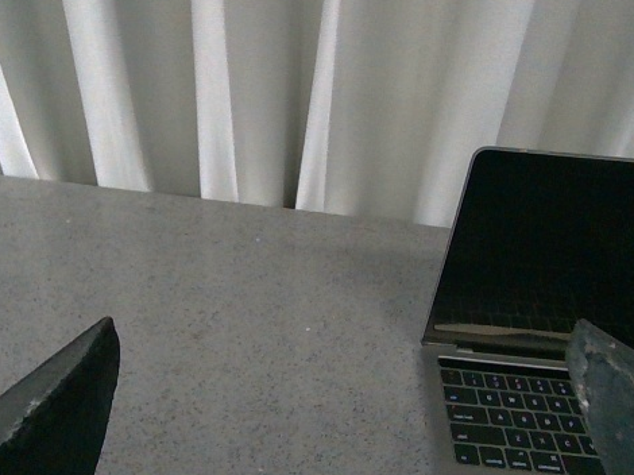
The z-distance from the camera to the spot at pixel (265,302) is 534 millimetres.
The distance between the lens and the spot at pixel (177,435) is 397 millimetres.
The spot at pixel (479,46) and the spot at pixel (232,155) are 300 millimetres apart.
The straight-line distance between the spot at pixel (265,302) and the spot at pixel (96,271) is 182 millimetres.
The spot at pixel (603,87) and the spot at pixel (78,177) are 664 millimetres apart.
